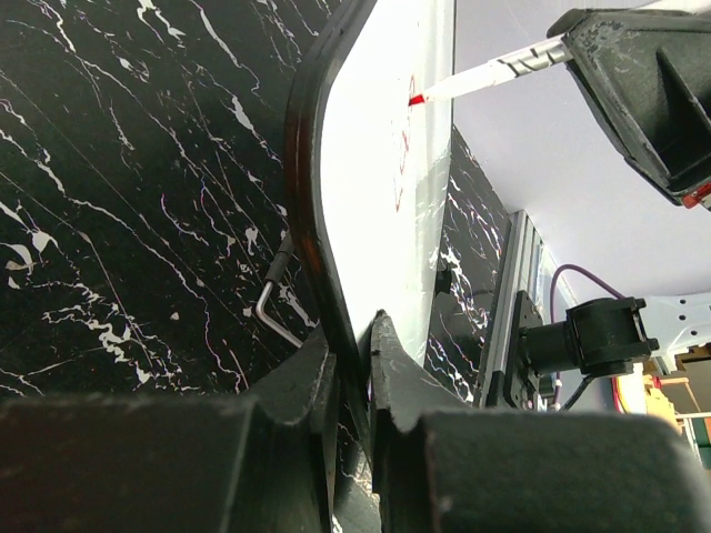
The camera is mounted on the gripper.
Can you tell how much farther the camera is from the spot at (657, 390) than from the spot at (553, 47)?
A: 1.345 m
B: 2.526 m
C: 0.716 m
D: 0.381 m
B
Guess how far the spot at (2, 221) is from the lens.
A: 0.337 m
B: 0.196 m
B
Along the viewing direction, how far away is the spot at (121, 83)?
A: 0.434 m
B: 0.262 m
B
